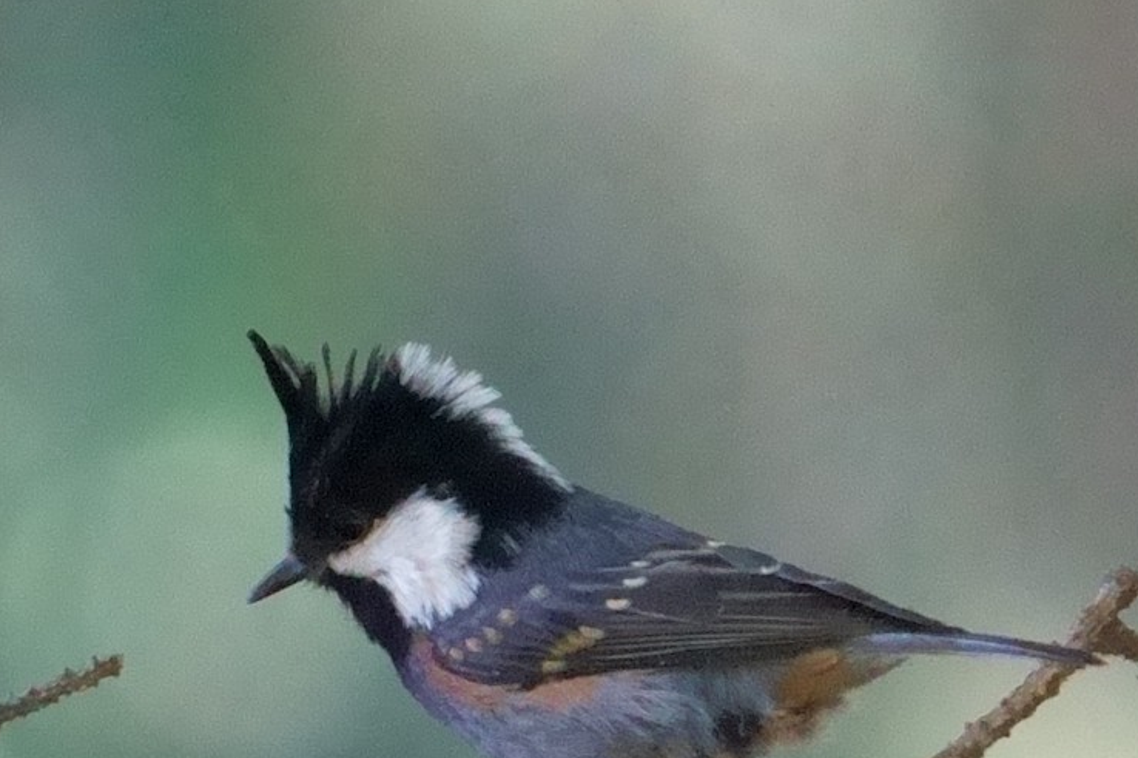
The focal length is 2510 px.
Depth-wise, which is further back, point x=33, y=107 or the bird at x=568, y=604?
point x=33, y=107

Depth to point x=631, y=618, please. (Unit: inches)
11.7 in

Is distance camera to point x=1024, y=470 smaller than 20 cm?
no

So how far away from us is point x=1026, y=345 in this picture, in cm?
34.1 cm

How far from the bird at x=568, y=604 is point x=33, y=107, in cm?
12.3 cm

